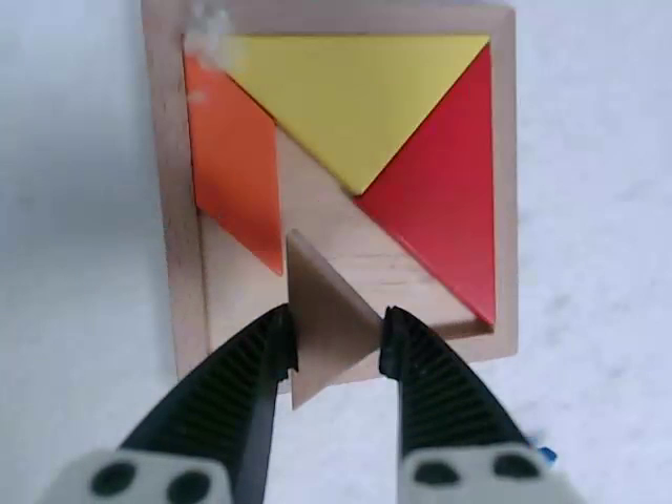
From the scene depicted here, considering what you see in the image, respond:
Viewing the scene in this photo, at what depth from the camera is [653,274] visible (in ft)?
0.629

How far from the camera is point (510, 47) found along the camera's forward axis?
15.6 centimetres

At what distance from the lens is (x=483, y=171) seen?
160mm

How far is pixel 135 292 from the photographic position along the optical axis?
0.490 feet

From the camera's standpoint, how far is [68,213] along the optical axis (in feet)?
0.467

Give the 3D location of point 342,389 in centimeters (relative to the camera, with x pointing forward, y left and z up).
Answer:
(16.9, 0.2, -4.9)

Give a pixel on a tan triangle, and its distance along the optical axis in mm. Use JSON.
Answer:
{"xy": [327, 305], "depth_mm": 118}

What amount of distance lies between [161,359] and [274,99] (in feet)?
0.296

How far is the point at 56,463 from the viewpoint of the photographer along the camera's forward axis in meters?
0.150

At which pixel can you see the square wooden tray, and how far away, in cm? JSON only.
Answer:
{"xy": [168, 221], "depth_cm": 14.2}

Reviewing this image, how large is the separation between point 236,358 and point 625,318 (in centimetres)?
16.2

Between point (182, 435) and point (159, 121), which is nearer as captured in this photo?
point (182, 435)

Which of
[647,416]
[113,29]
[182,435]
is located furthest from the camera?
[647,416]

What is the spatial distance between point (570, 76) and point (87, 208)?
6.64 inches

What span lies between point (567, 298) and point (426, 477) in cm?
13.5

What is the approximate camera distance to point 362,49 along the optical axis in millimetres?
146

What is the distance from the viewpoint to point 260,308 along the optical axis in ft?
0.513

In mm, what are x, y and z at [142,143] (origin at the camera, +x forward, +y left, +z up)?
(144, 62, 33)

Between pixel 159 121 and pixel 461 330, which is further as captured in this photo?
pixel 461 330
